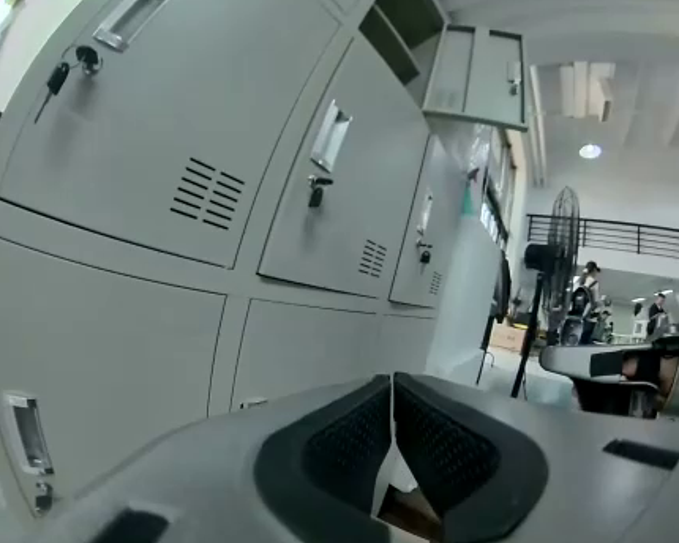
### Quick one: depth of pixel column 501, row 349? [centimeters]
Close to 333.1 cm.

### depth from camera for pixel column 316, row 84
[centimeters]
I'd estimate 28.8 cm.

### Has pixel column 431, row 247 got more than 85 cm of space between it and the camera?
No

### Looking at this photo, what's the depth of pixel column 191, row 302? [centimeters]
Somewhere near 25.0 cm.

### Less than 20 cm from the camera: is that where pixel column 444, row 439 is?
Yes

